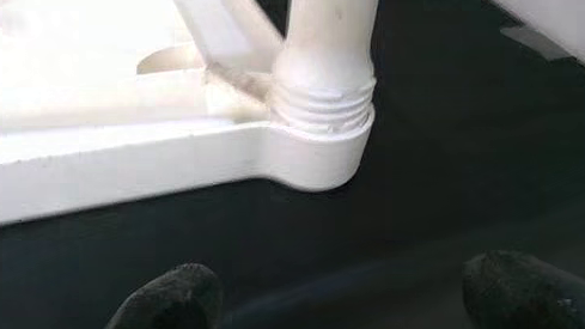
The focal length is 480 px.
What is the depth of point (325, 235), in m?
0.234
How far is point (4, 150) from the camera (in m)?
0.198
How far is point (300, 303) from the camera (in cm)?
21.5
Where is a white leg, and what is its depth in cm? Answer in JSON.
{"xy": [323, 68], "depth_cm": 20.8}
